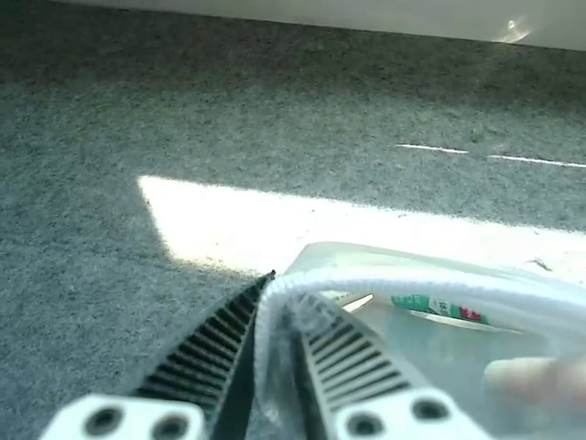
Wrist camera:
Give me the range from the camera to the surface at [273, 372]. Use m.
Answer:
about 0.11 m
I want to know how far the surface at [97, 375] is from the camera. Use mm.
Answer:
about 231 mm
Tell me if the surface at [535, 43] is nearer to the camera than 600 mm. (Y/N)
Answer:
Y
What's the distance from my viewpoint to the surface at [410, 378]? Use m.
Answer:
about 0.09 m
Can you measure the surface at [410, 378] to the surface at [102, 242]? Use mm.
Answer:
about 240 mm
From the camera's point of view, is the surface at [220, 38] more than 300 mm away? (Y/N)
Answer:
Y
